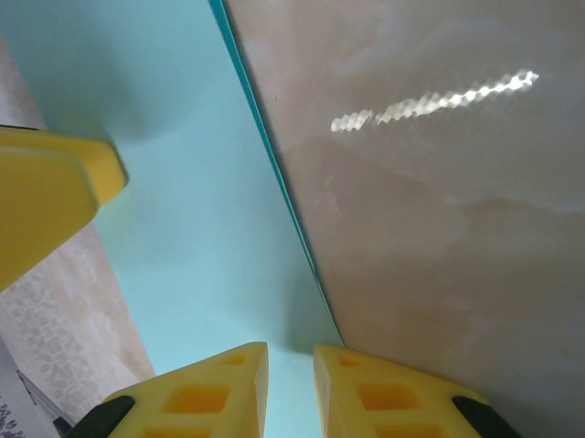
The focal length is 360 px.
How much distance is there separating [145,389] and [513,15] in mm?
82

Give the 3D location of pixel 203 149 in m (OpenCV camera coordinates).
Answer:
(-0.022, -0.018, 0.089)

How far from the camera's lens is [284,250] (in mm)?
84

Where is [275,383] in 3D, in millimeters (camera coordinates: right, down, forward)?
(-5, 49, 108)

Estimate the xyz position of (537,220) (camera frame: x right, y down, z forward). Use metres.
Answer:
(0.035, 0.000, 0.051)

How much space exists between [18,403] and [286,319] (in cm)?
75.0

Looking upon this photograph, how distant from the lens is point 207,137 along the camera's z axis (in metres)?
0.09

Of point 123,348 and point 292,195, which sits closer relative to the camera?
point 292,195

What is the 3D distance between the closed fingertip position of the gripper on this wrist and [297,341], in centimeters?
0.4

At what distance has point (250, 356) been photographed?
80 millimetres

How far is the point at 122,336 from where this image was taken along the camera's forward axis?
18.5cm

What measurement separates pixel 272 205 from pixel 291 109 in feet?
0.07

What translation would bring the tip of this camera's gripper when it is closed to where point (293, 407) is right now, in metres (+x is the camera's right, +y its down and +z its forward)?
(0.000, 0.020, 0.014)

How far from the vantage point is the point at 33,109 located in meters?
0.15

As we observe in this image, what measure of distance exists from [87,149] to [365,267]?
0.284ft

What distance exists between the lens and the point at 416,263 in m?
0.07

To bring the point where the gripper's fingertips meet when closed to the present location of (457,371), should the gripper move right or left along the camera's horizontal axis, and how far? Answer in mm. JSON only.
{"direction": "right", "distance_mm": 31}

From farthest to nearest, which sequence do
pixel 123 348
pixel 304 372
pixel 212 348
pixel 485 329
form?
pixel 123 348 > pixel 212 348 > pixel 304 372 > pixel 485 329

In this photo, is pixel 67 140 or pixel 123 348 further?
pixel 123 348

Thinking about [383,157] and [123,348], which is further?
[123,348]

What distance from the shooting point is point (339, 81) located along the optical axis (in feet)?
0.20

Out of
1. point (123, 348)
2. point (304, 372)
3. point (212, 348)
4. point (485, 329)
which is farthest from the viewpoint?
point (123, 348)

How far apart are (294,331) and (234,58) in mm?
66

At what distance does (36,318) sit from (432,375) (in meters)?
0.36

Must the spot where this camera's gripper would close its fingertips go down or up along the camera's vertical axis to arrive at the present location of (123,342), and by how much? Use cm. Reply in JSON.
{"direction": "down", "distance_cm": 2.7}

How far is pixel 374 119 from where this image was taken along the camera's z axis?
60 mm

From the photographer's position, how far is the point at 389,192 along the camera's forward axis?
2.50 inches
